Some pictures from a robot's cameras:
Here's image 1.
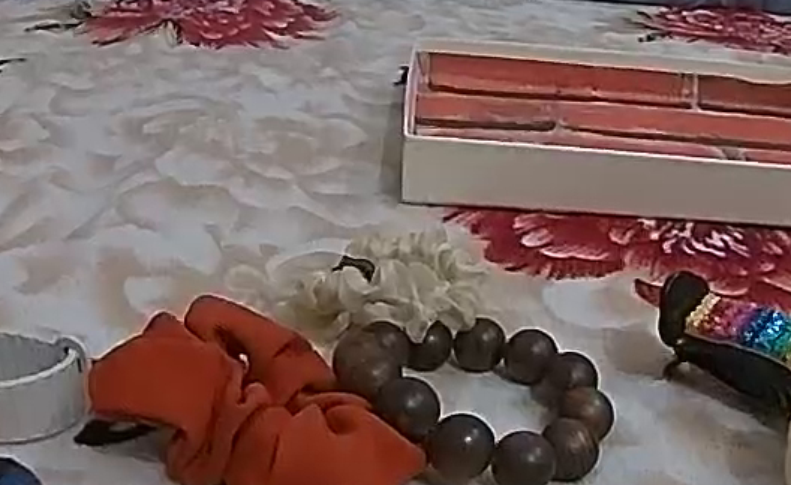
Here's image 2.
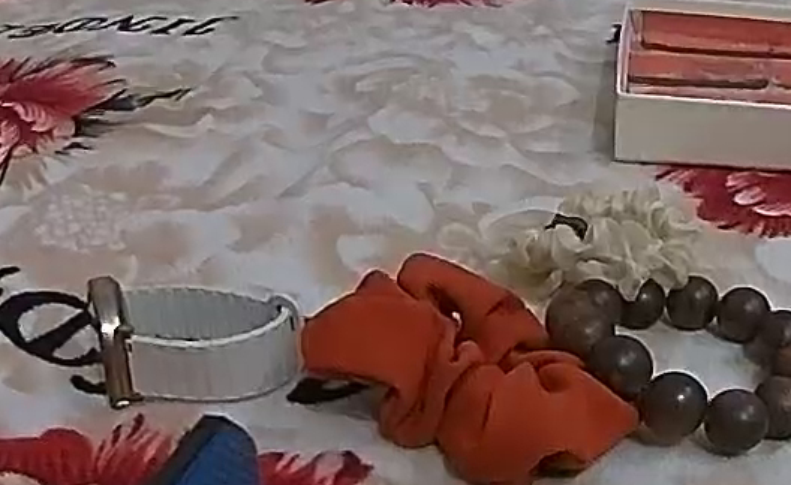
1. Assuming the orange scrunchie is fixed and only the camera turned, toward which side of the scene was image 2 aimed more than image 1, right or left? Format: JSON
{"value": "left"}
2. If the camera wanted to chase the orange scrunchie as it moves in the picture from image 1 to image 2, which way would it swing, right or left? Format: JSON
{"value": "right"}
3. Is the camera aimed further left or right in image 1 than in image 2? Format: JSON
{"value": "right"}
